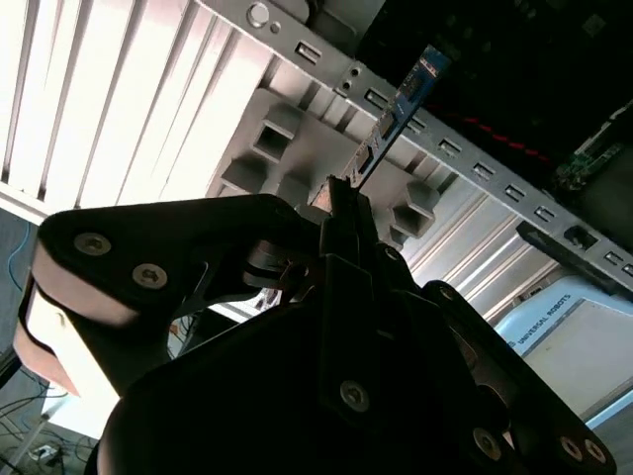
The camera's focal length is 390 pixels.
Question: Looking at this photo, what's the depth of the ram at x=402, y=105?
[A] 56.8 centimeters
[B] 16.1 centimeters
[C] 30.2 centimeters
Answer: [B]

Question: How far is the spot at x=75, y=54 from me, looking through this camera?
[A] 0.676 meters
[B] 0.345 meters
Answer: [B]

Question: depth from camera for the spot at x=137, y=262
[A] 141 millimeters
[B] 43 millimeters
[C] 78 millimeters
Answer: [C]

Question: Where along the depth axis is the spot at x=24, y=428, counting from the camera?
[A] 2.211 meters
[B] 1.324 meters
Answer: [A]

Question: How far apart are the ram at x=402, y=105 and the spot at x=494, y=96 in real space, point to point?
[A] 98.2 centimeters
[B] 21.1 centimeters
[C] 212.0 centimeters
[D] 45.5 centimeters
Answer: [B]

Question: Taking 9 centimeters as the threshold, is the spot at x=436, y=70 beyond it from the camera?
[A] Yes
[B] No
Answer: [A]

